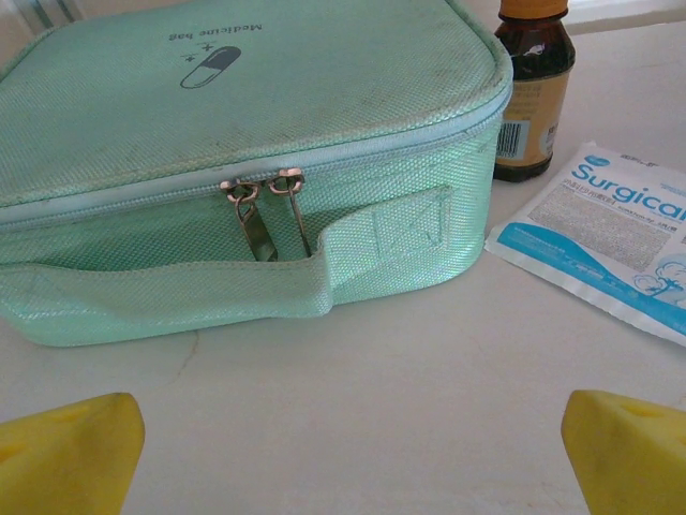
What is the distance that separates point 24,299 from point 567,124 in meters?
0.31

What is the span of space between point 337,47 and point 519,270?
13.3cm

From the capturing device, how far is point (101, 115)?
182 millimetres

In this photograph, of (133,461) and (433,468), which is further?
(433,468)

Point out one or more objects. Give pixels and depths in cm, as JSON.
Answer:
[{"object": "mint-green pouch", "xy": [248, 97], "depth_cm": 17.3}, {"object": "brown bottle", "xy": [536, 87], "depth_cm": 19.9}, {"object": "white-and-blue packet", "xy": [600, 230], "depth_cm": 20.0}]

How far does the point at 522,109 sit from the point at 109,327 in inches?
8.69

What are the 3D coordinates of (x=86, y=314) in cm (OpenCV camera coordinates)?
(-11.1, 2.5, 18.1)

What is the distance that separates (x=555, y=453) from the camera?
0.470ft

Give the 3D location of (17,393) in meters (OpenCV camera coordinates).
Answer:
(-0.152, 0.064, 0.195)

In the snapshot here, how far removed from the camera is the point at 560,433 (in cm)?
14.7

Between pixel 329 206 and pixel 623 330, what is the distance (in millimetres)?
128

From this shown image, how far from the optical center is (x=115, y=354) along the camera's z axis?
20.1 cm

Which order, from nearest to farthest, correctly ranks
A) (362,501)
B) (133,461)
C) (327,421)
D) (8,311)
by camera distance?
(133,461), (362,501), (327,421), (8,311)

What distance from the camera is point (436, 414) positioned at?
159mm

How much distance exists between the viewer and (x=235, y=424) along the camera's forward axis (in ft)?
0.55

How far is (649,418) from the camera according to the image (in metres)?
0.07

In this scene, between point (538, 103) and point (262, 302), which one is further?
point (538, 103)

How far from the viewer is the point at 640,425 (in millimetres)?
71
